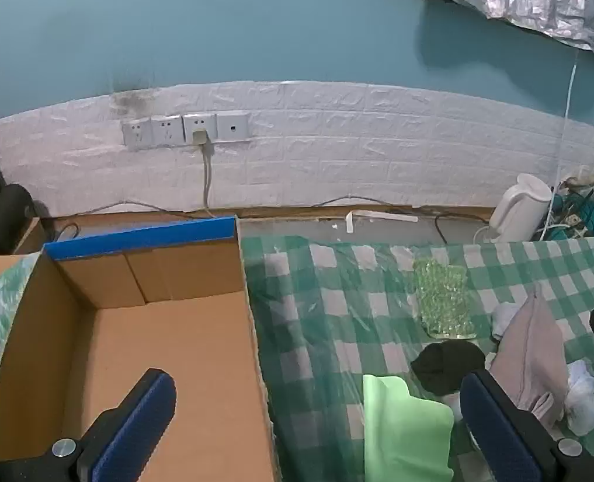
Is the distance from the camera to the light green cloth at (406, 460) smaller than the distance from the camera to the white kettle at (520, 209)?

Yes

camera to the grey towel at (535, 360) distance pls
[centimeters] Round it.

28

So how far away from us is the black cloth at (447, 366) in this picture in centimeters? Round it.

31

